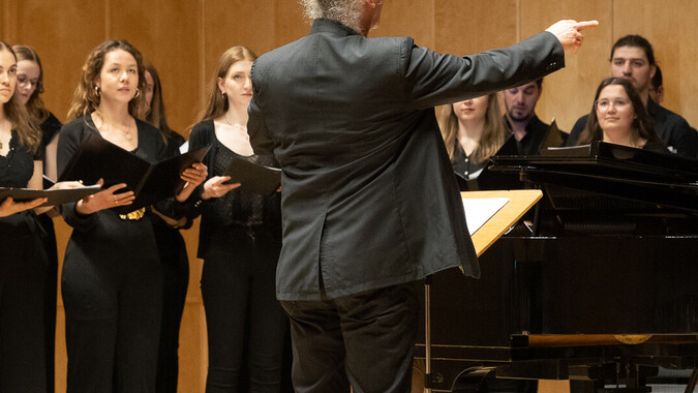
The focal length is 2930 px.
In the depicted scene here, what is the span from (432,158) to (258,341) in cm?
409

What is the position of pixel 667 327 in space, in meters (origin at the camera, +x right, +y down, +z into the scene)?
(0.71, 0.29, 6.53)

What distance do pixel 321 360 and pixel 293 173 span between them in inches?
14.7

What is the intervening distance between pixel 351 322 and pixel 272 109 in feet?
1.48

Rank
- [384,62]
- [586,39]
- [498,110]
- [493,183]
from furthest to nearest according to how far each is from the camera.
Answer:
[586,39] → [498,110] → [493,183] → [384,62]

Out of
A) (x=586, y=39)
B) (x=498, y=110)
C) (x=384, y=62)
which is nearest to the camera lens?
(x=384, y=62)

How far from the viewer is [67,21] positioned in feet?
44.5

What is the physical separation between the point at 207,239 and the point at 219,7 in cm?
470

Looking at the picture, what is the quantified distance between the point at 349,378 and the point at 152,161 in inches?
148

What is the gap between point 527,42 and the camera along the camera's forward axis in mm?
5583

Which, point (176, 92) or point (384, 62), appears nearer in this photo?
point (384, 62)

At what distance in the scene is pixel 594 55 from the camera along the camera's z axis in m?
12.5

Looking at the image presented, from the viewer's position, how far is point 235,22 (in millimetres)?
14277

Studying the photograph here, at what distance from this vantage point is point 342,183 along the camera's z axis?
5.65m

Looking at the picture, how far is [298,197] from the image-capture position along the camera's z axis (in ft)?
18.9

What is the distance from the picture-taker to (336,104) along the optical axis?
5579 mm

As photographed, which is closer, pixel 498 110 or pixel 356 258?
pixel 356 258

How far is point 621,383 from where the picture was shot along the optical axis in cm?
709

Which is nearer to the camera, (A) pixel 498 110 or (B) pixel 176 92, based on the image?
(A) pixel 498 110

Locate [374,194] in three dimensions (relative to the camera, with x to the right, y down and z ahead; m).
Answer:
(0.05, 0.00, 5.59)

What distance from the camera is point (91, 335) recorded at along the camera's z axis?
9.42 meters

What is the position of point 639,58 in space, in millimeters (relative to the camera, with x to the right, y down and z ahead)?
(1105, -525, 11108)

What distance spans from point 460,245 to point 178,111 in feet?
28.2
